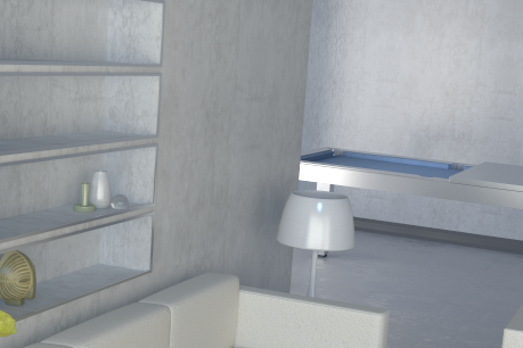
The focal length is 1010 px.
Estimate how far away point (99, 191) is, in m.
3.51
